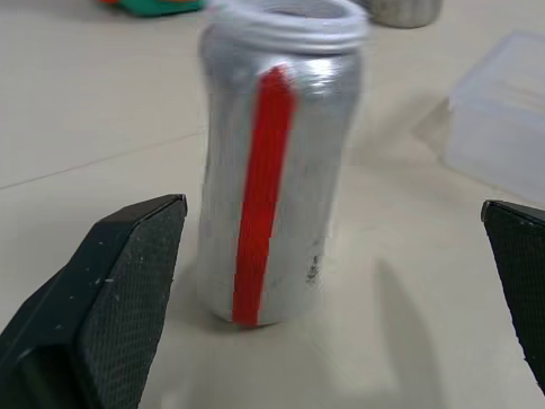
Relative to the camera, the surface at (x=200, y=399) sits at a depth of 5 inches.
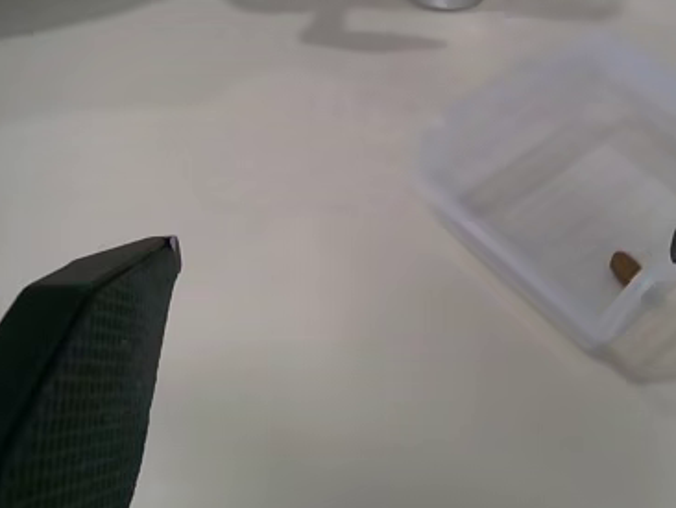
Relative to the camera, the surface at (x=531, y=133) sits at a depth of 13 inches.
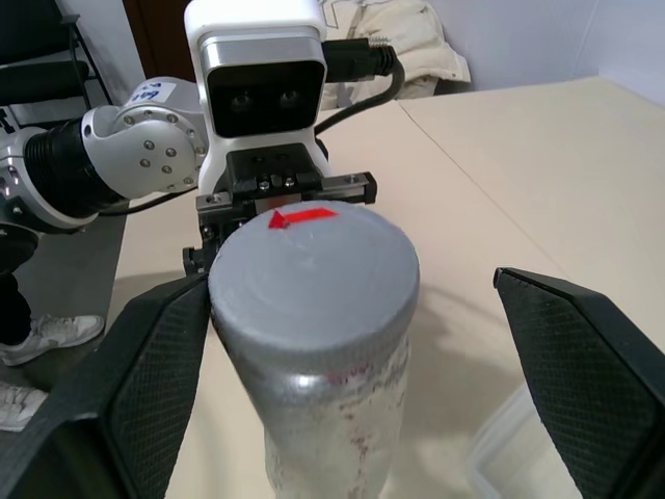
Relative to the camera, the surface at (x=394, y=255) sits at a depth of 4 inches.
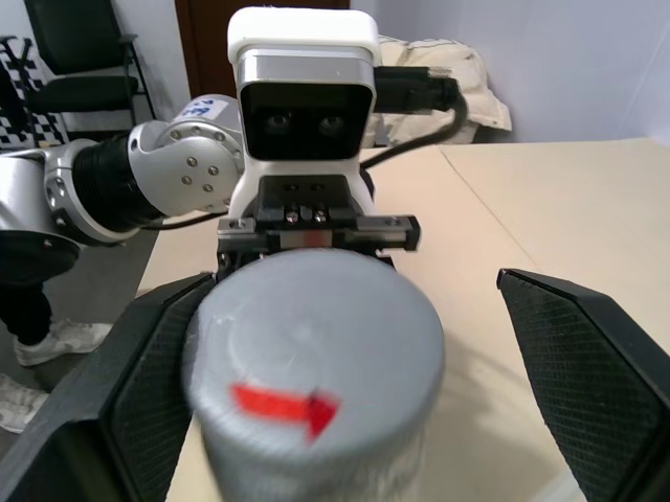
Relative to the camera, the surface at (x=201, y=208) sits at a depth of 10 inches.
